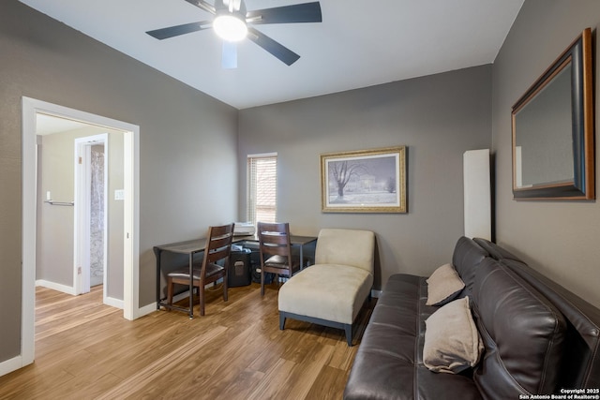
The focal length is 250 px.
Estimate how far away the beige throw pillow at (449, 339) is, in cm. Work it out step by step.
Endpoints: (455, 299), (455, 374)
True span ≈ 36.6 cm
Apparent span = 374 - 299 = 75 px
Depth = focal length · true span / apparent span = 250 · 36.6 / 75 = 122.0 cm
